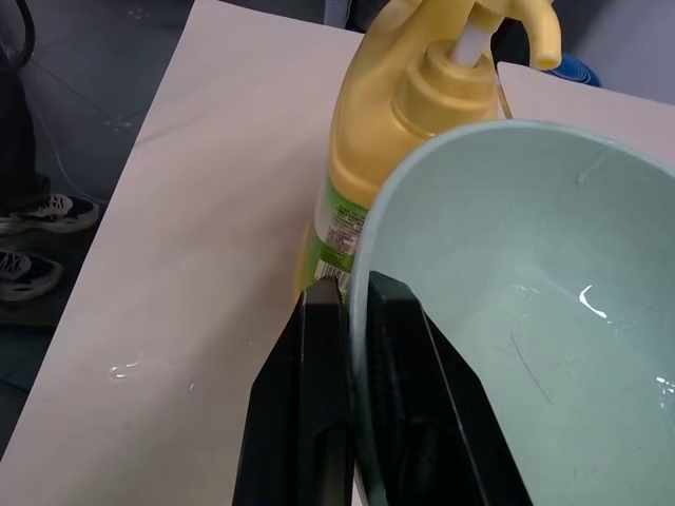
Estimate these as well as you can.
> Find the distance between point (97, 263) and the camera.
23.3 cm
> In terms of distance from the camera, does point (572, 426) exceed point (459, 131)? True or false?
true
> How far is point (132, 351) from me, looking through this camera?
21.4 cm
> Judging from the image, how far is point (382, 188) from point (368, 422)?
4.8 cm
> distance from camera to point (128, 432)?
19.2 cm
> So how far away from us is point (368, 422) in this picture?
6.9 cm
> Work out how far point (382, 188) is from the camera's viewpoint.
9.0 cm
